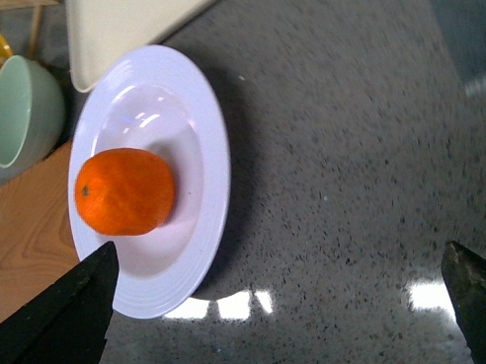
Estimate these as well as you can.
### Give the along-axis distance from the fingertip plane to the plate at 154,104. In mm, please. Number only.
227

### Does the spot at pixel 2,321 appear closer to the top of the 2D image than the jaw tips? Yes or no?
No.

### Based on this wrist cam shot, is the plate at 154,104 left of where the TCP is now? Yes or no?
Yes.

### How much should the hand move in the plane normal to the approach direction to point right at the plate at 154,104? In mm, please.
left by 78 and down by 49

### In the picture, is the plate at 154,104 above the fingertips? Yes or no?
Yes.

